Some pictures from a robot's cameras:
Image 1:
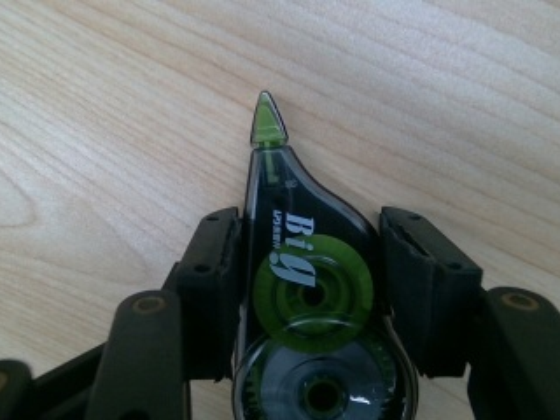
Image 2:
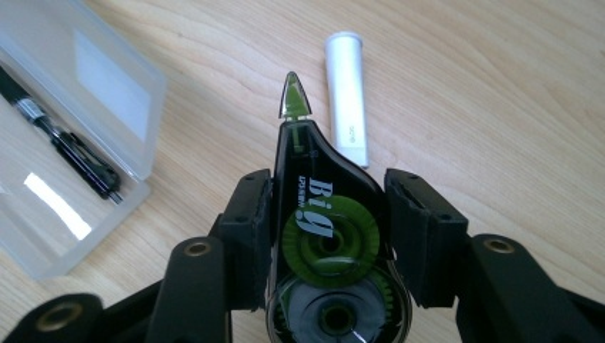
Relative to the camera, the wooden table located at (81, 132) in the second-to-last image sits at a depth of 0.106 m.
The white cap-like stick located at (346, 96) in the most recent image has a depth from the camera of 0.194 m.
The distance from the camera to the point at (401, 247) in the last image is 0.084 m.
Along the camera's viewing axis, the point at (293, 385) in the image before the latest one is 0.085 m out.
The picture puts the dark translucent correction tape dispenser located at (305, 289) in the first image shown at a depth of 0.085 m.
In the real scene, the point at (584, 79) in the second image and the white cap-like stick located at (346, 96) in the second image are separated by 0.192 m, point to point.
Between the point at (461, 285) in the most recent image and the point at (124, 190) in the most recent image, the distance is 0.191 m.
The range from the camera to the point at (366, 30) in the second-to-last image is 0.104 m.
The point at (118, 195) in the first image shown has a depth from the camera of 0.108 m.
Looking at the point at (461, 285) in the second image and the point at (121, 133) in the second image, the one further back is the point at (121, 133) in the second image.
